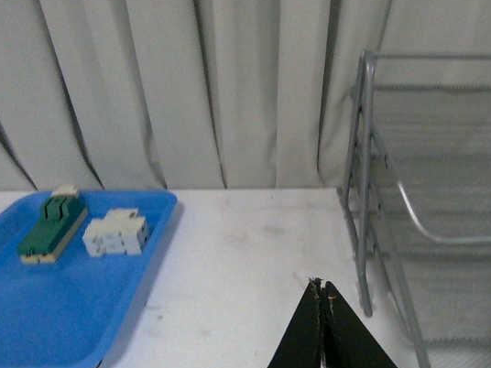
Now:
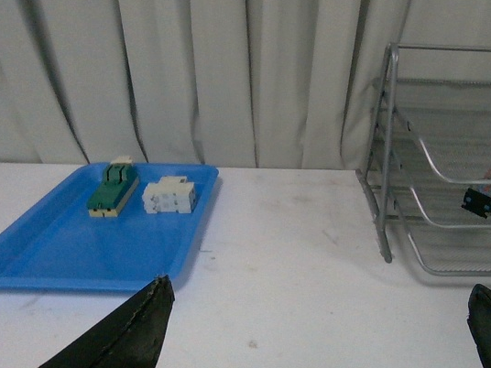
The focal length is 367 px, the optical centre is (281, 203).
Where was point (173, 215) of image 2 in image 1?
[120, 258]
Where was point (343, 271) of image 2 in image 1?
hidden
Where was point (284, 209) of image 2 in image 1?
[251, 244]
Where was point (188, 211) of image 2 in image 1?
[137, 251]
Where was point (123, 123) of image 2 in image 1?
[67, 145]
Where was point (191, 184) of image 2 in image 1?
[142, 219]
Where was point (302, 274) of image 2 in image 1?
[264, 337]
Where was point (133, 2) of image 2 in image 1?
[57, 7]
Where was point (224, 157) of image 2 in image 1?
[187, 179]
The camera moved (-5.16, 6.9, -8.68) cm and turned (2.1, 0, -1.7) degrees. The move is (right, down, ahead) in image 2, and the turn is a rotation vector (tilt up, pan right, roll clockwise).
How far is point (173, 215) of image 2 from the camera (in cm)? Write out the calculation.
Same point in image 1: (120, 258)
Lens distortion: small
Corrected for the turn = (120, 258) rotated by (-2.1, 0, 1.7) degrees = (117, 267)
Parallax in x = 117 - 173 = -56 px
Pixels from centre = 117 - 281 = -164 px
Depth = (focal length * move right - pixels from centre * move ahead) / parallax = (367 * (-5.16) - (-164) * (-8.68)) / (-56) = (-1893.72 - 1423.52) / (-56) = -3317.24 / (-56) = 59.2 cm
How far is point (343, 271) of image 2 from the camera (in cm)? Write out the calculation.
Same point in image 1: hidden, so can't triangulate
Estimated depth ≈ 49.6 cm
